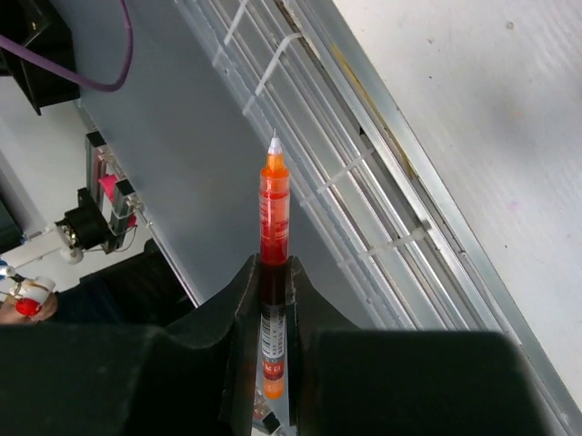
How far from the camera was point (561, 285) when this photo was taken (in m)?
0.193

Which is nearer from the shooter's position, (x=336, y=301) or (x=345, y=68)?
(x=345, y=68)

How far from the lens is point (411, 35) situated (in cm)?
19.2

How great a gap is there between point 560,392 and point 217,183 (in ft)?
1.197

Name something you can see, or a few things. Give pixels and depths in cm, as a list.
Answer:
- uncapped red pen [274, 209]: 11.8 cm

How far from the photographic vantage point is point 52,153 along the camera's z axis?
1943mm

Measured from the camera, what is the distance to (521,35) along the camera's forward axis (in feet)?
0.519

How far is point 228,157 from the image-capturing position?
385mm

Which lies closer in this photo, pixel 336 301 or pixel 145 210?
pixel 336 301

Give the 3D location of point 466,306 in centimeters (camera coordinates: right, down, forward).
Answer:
(12.3, 5.9, 24.9)

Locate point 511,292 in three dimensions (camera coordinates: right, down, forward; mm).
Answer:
(135, 43, 216)

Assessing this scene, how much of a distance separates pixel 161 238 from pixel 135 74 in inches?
13.00

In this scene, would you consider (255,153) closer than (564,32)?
No

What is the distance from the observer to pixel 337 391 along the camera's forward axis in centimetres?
3.3

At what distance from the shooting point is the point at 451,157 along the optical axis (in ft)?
0.677

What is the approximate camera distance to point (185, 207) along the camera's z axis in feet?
1.764

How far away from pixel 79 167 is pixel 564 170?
227.2 centimetres

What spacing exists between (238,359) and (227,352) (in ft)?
0.046
